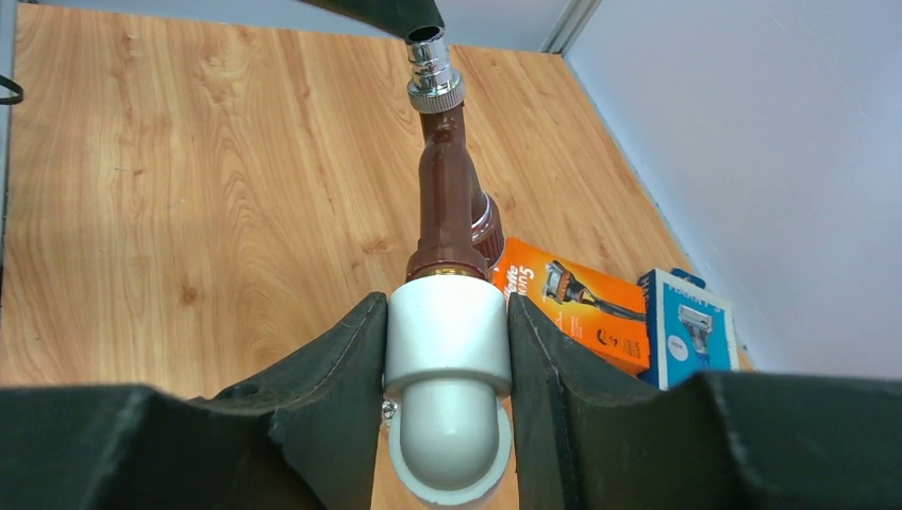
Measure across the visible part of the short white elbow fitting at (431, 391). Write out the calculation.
Real size ≈ 3.3 cm
Opposite edges: (386, 392), (510, 390)
Size in pixels = √((510 - 386)² + (392 - 390)²) = 124 px
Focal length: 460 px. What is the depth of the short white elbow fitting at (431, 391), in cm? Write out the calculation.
Distance from the camera = focal length · real size / size in pixels = 460 · 3.3 / 124 = 12.2 cm
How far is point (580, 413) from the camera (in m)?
0.065
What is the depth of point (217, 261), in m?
0.389
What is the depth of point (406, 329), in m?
0.124
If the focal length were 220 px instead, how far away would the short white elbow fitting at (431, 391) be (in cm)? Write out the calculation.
Distance from the camera = focal length · real size / size in pixels = 220 · 3.3 / 124 = 5.9 cm
